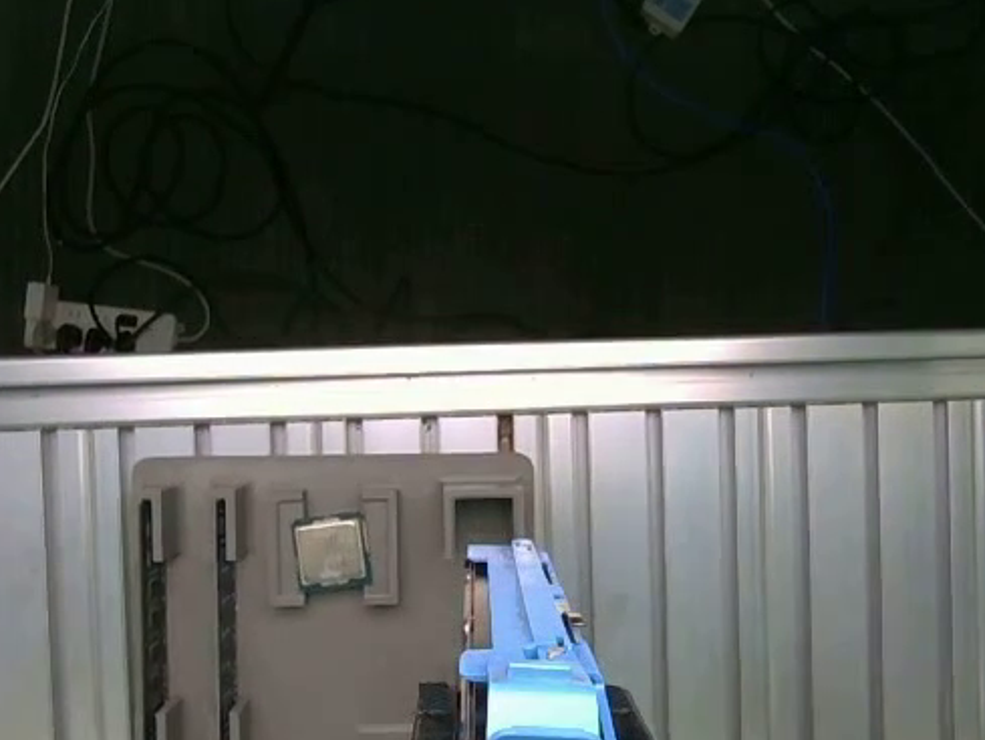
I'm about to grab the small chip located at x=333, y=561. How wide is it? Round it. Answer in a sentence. In reality, the small chip located at x=333, y=561 is 4 centimetres wide.
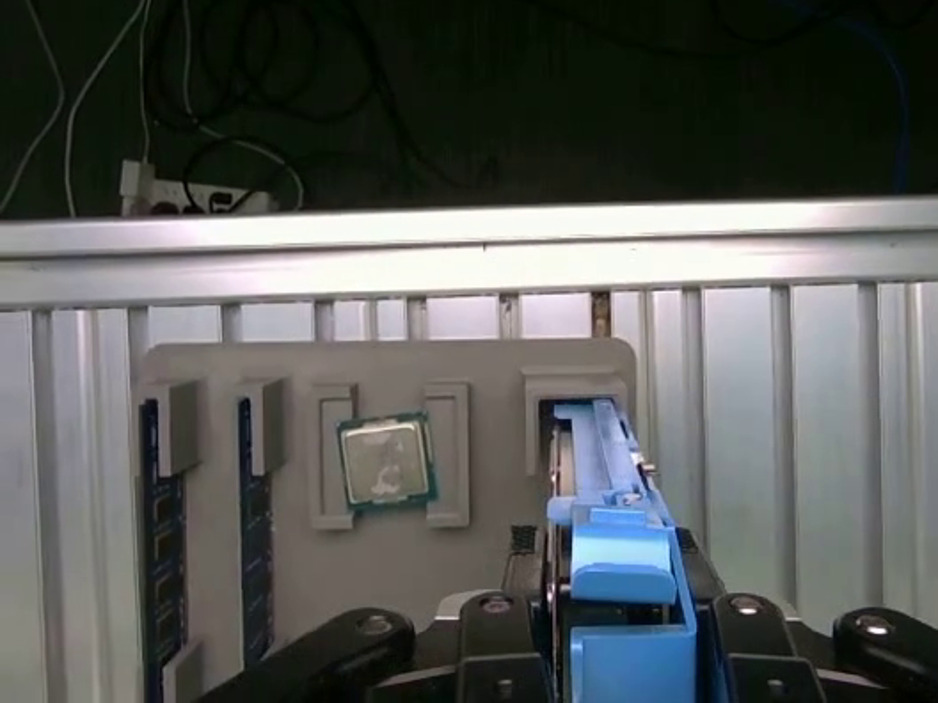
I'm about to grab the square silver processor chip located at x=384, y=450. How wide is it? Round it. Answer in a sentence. In reality, the square silver processor chip located at x=384, y=450 is 3 centimetres wide.
